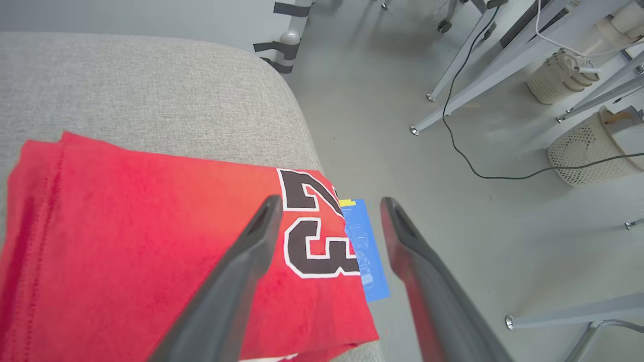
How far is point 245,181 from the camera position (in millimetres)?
183

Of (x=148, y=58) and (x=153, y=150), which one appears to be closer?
(x=153, y=150)

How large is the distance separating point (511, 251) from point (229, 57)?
1.15m

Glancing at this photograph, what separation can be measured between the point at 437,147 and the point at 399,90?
0.988 ft

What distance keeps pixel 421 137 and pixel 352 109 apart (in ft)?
1.07

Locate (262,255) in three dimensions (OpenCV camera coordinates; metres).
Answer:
(-0.020, 0.026, 0.084)

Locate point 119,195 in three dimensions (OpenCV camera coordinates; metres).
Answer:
(-0.117, 0.009, 0.141)

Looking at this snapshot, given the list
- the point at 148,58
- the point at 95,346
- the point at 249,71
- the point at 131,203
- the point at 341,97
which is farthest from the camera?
the point at 341,97

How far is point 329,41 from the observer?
1.08m

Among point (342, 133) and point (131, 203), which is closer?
point (131, 203)

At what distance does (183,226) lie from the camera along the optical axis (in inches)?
5.92

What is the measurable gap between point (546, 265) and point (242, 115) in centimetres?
129.1

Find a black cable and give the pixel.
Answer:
(473,170)

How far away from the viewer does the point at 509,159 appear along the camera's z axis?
1.11 metres

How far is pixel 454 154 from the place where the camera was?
40.12 inches

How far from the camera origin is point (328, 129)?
0.88 meters

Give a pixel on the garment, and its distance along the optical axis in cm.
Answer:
[125, 242], 13.3 cm

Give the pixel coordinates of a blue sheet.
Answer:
(365, 252)

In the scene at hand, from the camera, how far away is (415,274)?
0.07 meters

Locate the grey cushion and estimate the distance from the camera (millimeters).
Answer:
[150, 96], 218 millimeters

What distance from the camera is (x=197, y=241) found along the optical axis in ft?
0.49
